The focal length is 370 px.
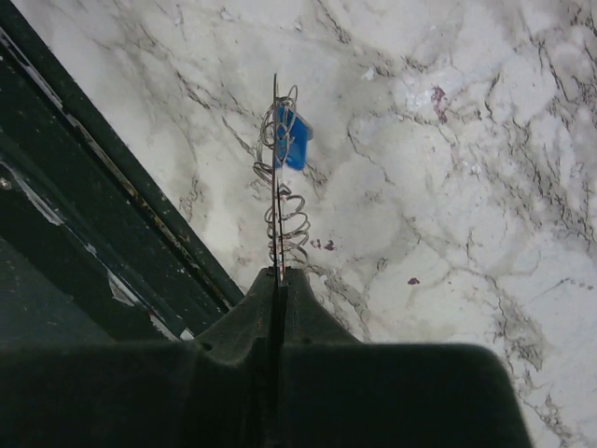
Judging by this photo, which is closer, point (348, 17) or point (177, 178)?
point (348, 17)

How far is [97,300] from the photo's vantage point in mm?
346

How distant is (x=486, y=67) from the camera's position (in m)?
0.224

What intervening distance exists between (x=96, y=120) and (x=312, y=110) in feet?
0.517

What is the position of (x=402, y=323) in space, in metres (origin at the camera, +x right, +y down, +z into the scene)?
(0.093, 0.089, 0.334)

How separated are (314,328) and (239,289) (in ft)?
0.845

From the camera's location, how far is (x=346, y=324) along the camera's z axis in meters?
0.340

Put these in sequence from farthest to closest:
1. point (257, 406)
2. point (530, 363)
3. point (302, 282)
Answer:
point (530, 363) > point (302, 282) > point (257, 406)

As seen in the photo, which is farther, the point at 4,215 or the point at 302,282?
the point at 4,215

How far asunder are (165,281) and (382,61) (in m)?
0.255

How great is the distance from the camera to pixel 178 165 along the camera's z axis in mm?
273

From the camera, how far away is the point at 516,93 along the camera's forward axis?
0.756 ft

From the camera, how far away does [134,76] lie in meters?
0.243

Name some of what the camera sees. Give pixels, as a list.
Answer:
- keyring [277, 187]
- blue-headed key [295, 142]

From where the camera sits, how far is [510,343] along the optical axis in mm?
337

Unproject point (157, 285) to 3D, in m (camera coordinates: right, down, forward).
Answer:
(-0.133, 0.054, 0.335)

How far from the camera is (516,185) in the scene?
0.261 meters

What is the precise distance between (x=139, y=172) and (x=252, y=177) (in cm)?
8.9
